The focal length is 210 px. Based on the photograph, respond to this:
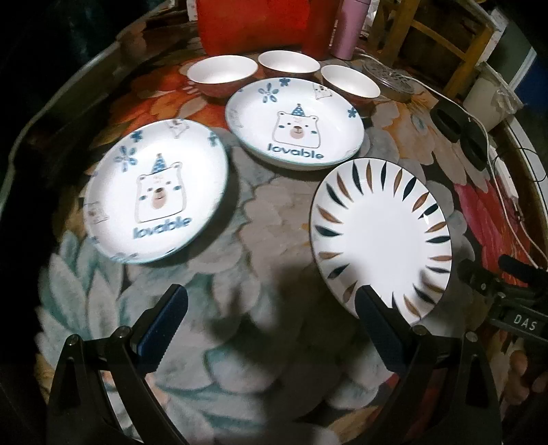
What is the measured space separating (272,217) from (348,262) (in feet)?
0.310

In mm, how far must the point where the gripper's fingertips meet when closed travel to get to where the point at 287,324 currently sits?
85

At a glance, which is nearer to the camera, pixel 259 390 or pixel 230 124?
pixel 259 390

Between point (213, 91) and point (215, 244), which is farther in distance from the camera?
point (213, 91)

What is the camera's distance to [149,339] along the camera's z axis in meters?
0.065

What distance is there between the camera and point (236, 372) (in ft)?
0.555

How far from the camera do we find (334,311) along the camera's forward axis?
7.79 inches

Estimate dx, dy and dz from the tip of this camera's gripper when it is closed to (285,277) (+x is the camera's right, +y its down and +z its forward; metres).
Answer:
(0.012, 0.015, 0.076)

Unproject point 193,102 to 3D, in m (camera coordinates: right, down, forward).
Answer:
(-0.135, -0.212, 0.292)

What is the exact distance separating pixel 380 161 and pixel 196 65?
33.1cm

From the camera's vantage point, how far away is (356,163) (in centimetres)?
23.3

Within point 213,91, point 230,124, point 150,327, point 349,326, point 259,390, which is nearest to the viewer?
point 150,327

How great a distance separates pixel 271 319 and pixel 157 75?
1.721 ft

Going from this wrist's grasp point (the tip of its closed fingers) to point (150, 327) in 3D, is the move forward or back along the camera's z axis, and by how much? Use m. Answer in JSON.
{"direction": "back", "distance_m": 0.061}

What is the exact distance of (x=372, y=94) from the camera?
283mm

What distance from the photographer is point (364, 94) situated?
11.82 inches

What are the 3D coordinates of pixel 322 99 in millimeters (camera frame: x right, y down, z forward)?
(78, -207, 287)

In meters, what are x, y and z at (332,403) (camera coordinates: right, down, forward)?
(0.063, 0.188, 0.161)

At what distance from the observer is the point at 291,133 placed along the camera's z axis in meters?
0.267

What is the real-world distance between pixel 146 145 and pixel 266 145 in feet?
0.540

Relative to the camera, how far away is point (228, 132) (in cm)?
26.9

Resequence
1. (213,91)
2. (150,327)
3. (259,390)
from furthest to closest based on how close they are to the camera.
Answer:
1. (213,91)
2. (259,390)
3. (150,327)

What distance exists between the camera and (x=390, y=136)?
11.89 inches

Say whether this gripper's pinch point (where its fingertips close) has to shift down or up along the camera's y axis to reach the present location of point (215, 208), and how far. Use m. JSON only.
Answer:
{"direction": "up", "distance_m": 0.052}

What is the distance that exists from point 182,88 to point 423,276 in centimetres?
49.2

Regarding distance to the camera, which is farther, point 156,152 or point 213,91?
point 213,91

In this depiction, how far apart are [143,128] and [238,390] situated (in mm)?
331
